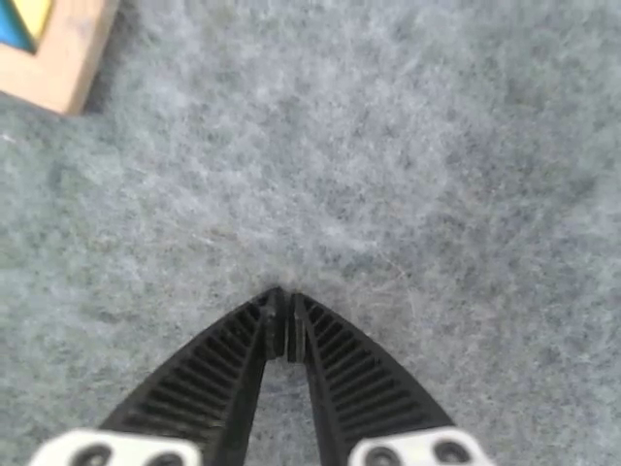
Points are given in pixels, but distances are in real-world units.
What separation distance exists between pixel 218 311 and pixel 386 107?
7.1 cm

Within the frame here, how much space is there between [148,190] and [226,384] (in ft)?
0.17

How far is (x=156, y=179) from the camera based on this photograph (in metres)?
0.11

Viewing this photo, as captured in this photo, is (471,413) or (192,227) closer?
(192,227)

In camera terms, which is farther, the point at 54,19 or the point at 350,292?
the point at 350,292

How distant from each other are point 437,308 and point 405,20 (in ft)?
0.26

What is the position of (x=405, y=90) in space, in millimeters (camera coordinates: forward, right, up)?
(117, 23, 38)

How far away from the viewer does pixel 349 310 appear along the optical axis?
12.4cm

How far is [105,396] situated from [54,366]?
1.5 cm

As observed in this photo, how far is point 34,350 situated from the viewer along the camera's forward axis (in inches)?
4.48

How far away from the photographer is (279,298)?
0.379 feet

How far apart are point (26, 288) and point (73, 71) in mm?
55

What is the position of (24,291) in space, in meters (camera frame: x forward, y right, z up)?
(0.110, -0.074, -0.015)

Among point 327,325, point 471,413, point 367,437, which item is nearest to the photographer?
point 367,437

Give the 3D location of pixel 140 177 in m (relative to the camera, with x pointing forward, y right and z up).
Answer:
(0.110, -0.045, 0.014)

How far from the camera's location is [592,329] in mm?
137

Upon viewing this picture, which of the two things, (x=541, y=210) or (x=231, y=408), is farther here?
(x=541, y=210)

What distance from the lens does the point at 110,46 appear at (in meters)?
0.10

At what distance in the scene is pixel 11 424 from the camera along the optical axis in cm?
11.7

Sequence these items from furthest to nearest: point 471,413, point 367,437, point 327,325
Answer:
point 471,413 > point 327,325 > point 367,437

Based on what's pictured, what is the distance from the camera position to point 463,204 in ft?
0.41

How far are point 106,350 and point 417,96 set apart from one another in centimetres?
10.7

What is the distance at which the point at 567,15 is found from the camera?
11.8cm
